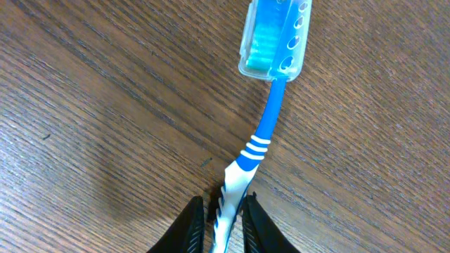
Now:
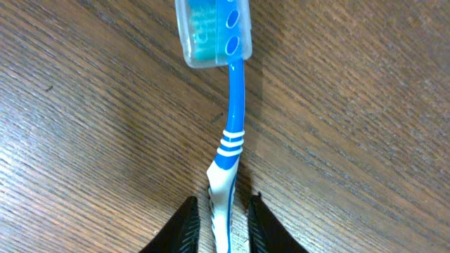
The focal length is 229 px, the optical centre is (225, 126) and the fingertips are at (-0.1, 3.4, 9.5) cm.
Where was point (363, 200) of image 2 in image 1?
[349, 239]
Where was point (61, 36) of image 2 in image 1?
[62, 89]
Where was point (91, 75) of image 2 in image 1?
[87, 124]
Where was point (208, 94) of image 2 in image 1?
[198, 140]
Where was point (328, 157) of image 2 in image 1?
[313, 198]
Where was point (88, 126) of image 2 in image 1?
[82, 171]
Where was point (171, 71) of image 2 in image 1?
[164, 119]
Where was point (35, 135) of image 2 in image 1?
[28, 181]
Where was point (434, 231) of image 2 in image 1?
out of view
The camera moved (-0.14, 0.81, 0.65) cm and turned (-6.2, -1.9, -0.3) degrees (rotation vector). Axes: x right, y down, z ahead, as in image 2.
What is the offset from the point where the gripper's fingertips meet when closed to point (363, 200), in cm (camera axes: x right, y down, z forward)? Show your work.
In image 1: (349, 239)
Lens distortion: small, but the parallax is too slight for a reliable depth
Depth: about 10.8 cm
Right of the camera = (x - centre x) * depth / focal length = (363 - 225) * 10.8 / 229 = 6.5 cm
Down from the camera = (y - centre y) * depth / focal length = (200 - 126) * 10.8 / 229 = 3.5 cm
Offset = (right, down, depth) - fingertips = (6.5, 3.5, 10.8) - (-0.1, 3.4, 9.5) = (6.6, 0.1, 1.3) cm
Would the fingertips close on that exact spot? no
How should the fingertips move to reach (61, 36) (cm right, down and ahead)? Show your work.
In image 1: (62, 89)
Lens distortion: small
Corrected for the turn = (62, 89) rotated by (6.2, 1.9, 0.3) degrees = (70, 63)
Parallax in y = 63 - 36 = 27 px
Pixels from centre = 63 - 126 = -63 px
Depth = (focal length * move down - pixels from centre * move ahead) / parallax = (229 * 0.81 - (-63) * 0.65) / 27 = (185.49 - (-40.95)) / 27 = 226.44 / 27 = 8.4 cm
Right of the camera = (x - centre x) * depth / focal length = (61 - 225) * 8.4 / 229 = -6.0 cm
Down from the camera = (y - centre y) * depth / focal length = (36 - 126) * 8.4 / 229 = -3.3 cm
Offset = (right, down, depth) - fingertips = (-6.0, -3.3, 8.4) - (-0.1, 3.4, 9.5) = (-5.9, -6.7, -1.1) cm
Would the fingertips close on that exact spot? no
